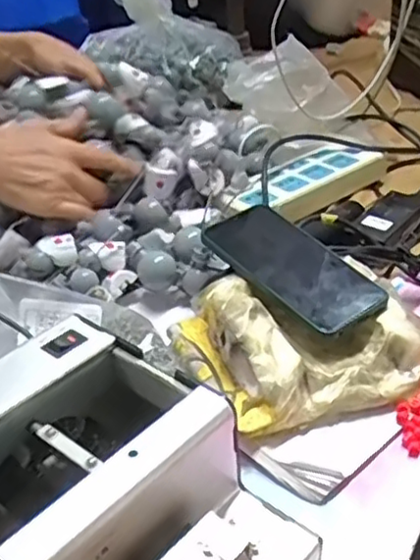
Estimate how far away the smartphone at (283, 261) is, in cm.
56.5
